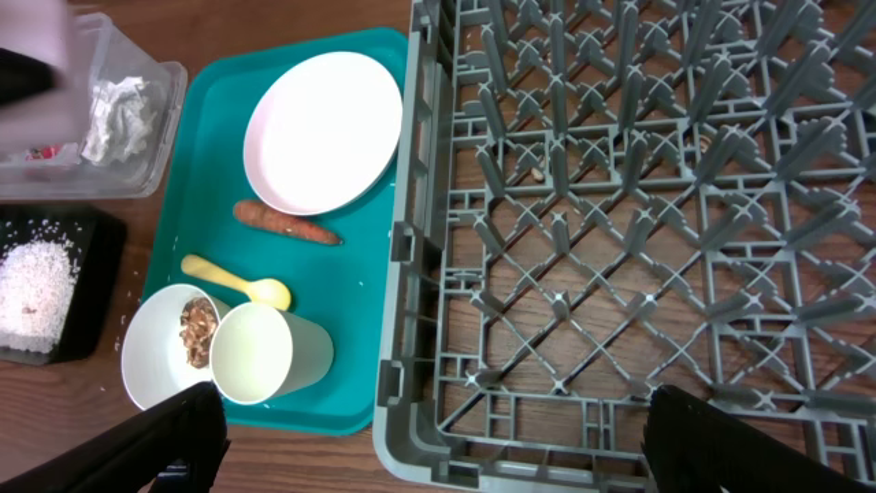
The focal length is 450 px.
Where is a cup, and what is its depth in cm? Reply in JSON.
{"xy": [271, 348], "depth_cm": 34.5}
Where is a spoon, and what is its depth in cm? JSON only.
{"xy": [266, 292], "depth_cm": 43.6}
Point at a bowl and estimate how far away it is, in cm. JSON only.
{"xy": [323, 129], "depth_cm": 47.9}
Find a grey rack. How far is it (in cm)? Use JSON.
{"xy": [634, 240], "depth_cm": 31.4}
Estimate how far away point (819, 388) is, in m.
0.286
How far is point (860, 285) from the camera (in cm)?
28.2
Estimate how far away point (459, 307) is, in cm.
38.0
